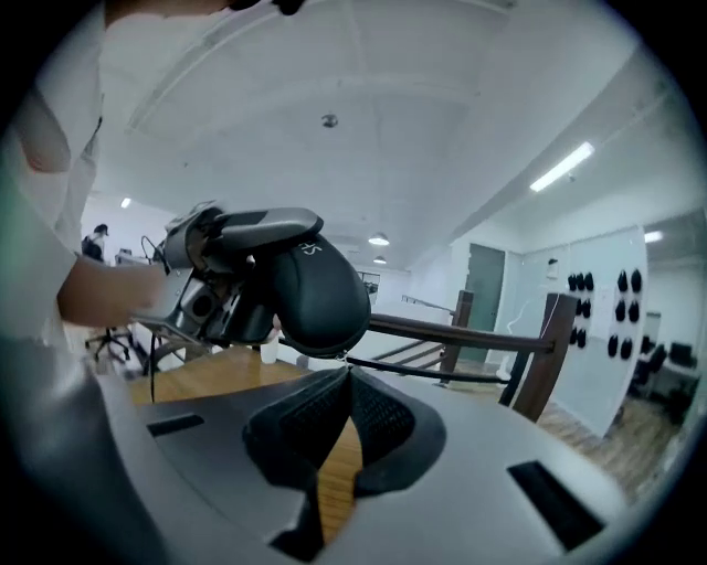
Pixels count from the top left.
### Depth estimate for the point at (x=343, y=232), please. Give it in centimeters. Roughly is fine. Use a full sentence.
The camera sees the point at (x=343, y=232) at a depth of 611 centimeters.

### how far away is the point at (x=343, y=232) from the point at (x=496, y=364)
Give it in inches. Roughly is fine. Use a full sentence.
The vector from the point at (x=496, y=364) to the point at (x=343, y=232) has a length of 238 inches.

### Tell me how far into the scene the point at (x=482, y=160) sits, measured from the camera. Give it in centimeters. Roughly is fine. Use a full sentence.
The range from the camera to the point at (x=482, y=160) is 124 centimeters.

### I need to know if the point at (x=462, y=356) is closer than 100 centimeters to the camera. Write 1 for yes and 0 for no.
0

